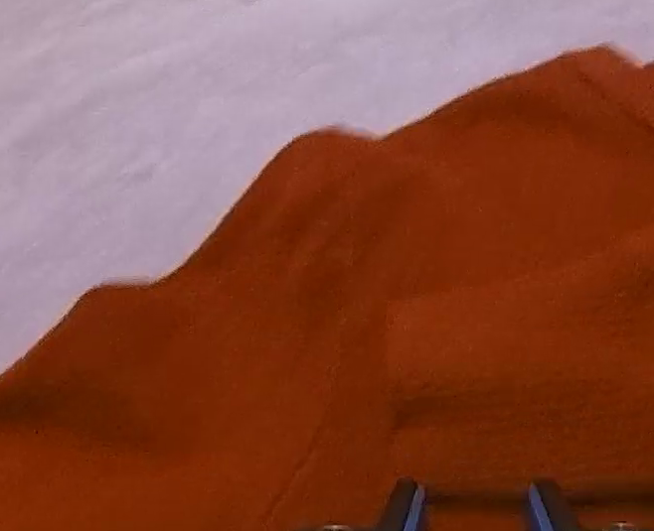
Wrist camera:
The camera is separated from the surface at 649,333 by 17.7 cm.
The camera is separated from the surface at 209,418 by 21.5 cm.
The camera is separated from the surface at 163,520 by 18.9 cm.
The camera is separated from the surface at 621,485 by 15.1 cm.
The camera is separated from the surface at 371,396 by 19.1 cm.
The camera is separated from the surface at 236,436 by 20.6 cm.
